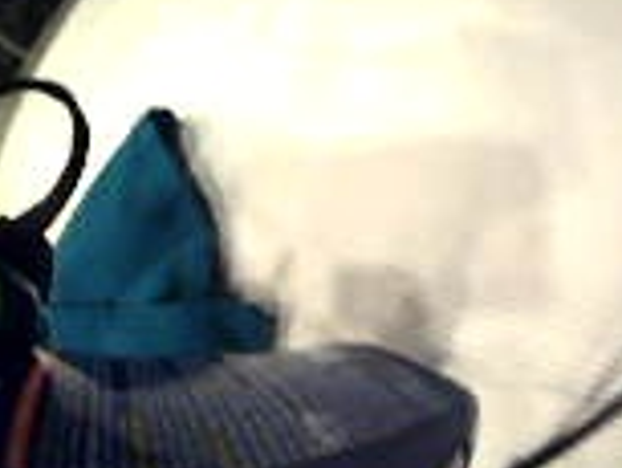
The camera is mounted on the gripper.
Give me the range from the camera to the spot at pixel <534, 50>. approximately 0.149 meters
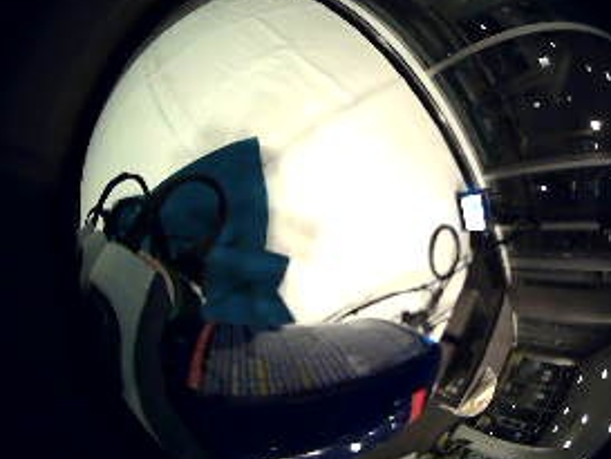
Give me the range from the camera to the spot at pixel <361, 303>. approximately 0.339 meters
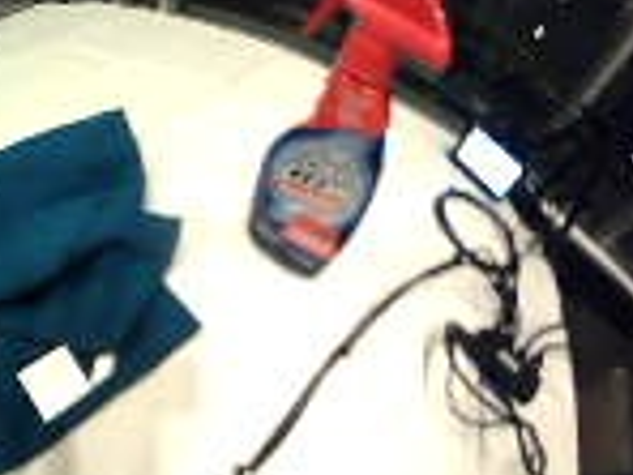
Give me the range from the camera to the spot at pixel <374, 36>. approximately 0.177 meters
